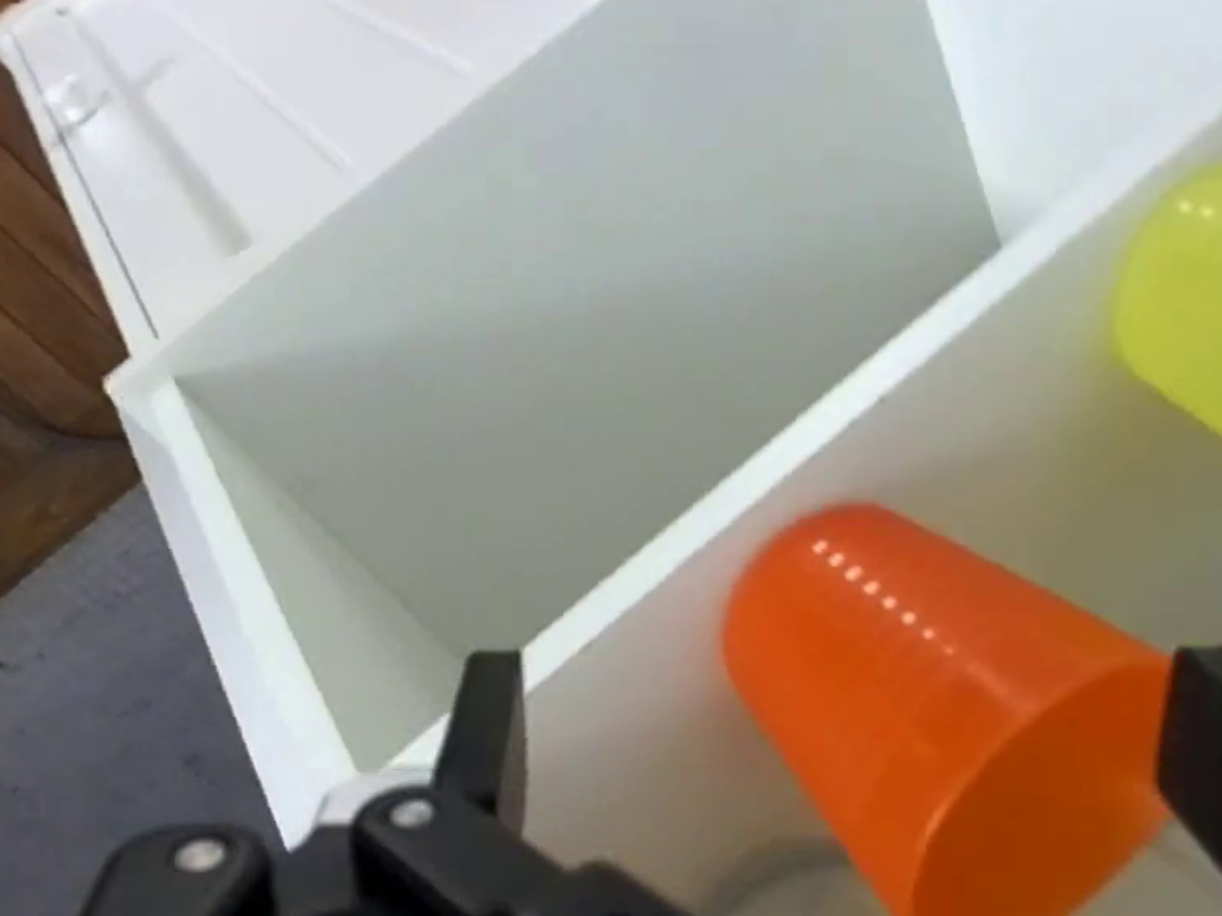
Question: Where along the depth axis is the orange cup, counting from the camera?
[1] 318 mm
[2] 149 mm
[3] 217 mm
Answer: [3] 217 mm

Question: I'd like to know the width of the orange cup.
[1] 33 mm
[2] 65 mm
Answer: [2] 65 mm

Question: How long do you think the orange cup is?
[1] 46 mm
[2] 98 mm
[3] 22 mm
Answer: [2] 98 mm

